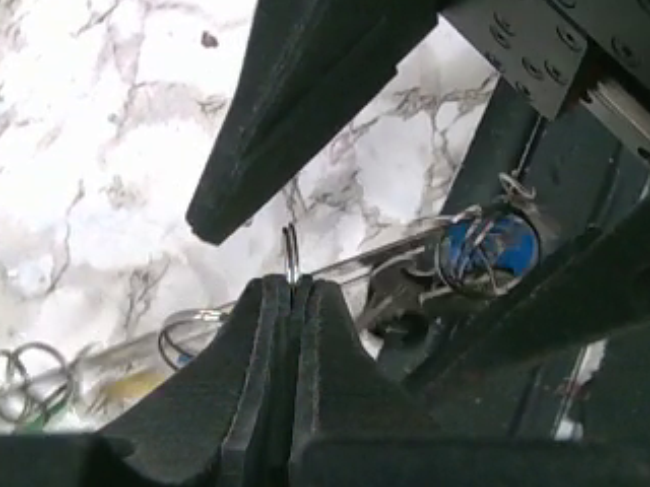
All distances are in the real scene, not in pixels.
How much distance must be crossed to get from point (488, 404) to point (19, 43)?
281 mm

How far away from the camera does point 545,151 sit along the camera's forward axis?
407 millimetres

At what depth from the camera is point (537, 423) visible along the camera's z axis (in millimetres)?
382

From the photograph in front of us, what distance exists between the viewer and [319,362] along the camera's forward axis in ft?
0.330

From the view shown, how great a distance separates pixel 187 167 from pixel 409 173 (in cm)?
10.8

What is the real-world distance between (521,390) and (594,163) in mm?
123

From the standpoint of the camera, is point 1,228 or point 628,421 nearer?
point 1,228

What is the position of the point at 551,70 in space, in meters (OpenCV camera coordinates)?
(0.046, -0.036, 0.161)

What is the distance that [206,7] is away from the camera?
39.1 centimetres

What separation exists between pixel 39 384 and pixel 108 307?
0.143 feet

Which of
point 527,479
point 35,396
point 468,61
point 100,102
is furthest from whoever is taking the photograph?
point 468,61

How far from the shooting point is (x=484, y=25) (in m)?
0.170

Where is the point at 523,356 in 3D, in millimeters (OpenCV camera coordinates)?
(35, 20, 141)

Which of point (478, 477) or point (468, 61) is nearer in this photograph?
point (478, 477)

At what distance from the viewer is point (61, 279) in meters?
0.361

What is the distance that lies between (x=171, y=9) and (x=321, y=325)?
1.019 ft

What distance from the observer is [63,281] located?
0.361 meters

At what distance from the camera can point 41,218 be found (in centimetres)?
36.3

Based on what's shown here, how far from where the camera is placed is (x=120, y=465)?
0.042m

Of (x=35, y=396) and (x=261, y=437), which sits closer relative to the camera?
(x=261, y=437)

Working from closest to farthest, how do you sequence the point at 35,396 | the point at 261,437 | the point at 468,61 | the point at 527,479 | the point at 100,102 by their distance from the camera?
the point at 527,479 < the point at 261,437 < the point at 35,396 < the point at 100,102 < the point at 468,61

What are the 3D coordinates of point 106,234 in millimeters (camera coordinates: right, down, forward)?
(-100, -5, 367)

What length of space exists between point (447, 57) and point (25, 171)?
0.215m
